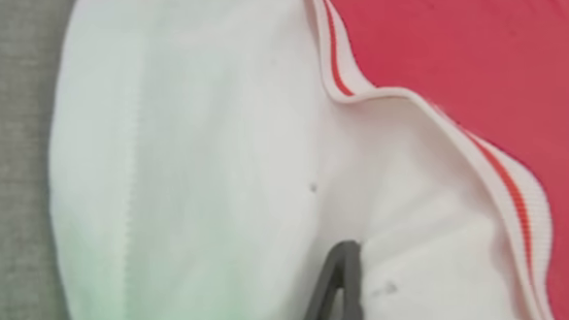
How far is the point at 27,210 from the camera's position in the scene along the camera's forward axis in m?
0.126

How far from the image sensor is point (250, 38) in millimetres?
142

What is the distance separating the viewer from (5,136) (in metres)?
0.129

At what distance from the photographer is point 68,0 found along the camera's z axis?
149 millimetres

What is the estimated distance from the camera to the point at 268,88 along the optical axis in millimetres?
134

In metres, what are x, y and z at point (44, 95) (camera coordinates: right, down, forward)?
(-0.058, -0.016, 0.137)

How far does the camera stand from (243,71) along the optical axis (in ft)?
0.443

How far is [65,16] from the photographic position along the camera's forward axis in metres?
0.147

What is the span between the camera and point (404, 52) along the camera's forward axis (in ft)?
0.616

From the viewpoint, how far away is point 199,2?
0.474 ft
